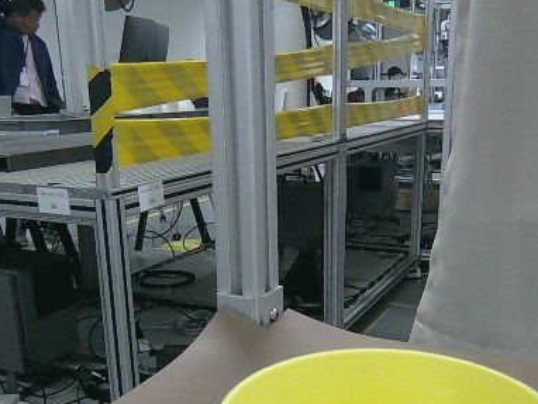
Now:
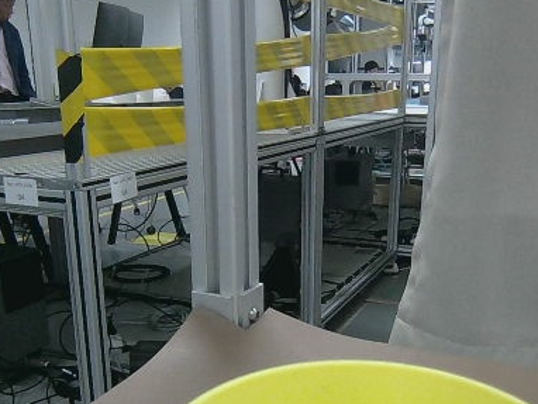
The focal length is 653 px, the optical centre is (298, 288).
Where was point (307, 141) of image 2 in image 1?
[330, 148]
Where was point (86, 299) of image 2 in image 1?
[115, 303]
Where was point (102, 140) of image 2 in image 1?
[130, 150]
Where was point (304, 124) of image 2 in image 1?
[327, 132]
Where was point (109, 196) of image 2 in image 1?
[137, 204]
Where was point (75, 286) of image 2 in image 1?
[105, 290]
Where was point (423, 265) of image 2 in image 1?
[440, 269]
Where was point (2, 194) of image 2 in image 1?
[35, 204]
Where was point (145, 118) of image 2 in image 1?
[172, 129]
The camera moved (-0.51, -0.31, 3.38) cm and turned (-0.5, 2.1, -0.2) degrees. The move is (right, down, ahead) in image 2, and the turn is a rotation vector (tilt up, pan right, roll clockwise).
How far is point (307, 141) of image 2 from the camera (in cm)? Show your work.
In image 1: (330, 148)
Lens distortion: small
Without the rotation = (330, 148) rotated by (0.5, -2.1, 0.2) degrees = (307, 142)
Parallax in y = 142 - 141 = 1 px, too small to triangulate
Estimated depth ≈ 209.1 cm
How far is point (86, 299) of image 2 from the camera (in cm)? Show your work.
In image 1: (115, 303)
Lens distortion: small
Without the rotation = (115, 303) rotated by (0.5, -2.1, 0.2) degrees = (89, 297)
Parallax in x = 89 - 86 = 3 px, too small to triangulate
Estimated depth ≈ 124.9 cm
